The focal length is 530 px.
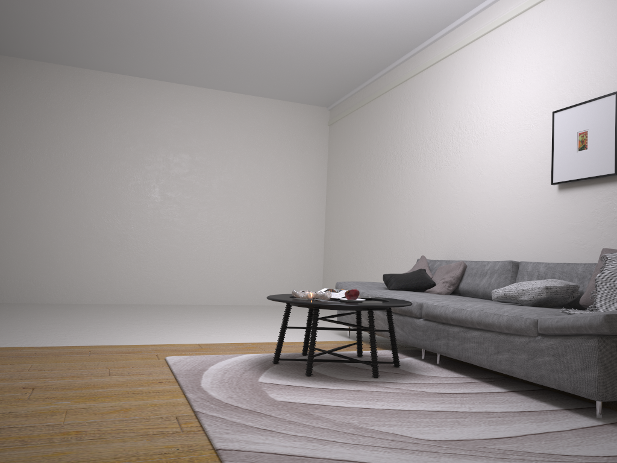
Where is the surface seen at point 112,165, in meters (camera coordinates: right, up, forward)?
(-3.02, 0.93, 7.43)

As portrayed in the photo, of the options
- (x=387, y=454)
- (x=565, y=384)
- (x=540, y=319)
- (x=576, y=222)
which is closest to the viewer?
(x=387, y=454)

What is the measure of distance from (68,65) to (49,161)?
1.34 metres

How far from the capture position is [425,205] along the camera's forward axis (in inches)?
232

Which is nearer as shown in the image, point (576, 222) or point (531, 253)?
point (576, 222)

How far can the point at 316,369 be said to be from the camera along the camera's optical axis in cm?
329

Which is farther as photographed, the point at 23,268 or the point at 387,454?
the point at 23,268

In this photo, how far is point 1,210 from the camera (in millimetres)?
6897

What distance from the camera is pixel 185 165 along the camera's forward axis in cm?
781

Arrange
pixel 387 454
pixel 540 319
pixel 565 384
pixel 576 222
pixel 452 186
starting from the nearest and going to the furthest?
pixel 387 454
pixel 565 384
pixel 540 319
pixel 576 222
pixel 452 186

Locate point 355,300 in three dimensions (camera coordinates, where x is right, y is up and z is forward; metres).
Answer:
(0.16, -0.42, 3.31)

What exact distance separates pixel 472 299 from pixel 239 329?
232cm

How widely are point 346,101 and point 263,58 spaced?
1.77 metres

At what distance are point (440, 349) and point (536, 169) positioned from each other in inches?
72.2

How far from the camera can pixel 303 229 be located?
847 centimetres

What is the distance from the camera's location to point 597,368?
7.82 feet

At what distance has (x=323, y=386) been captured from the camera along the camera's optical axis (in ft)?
9.39

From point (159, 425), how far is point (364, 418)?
847 millimetres

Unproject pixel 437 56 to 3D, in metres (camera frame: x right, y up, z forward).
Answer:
(1.17, 1.91, 5.79)

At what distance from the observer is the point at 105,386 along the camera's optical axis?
2.70 m

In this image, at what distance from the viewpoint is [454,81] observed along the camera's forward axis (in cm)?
552

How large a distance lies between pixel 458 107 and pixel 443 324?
275 cm

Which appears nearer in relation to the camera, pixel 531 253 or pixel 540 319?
pixel 540 319
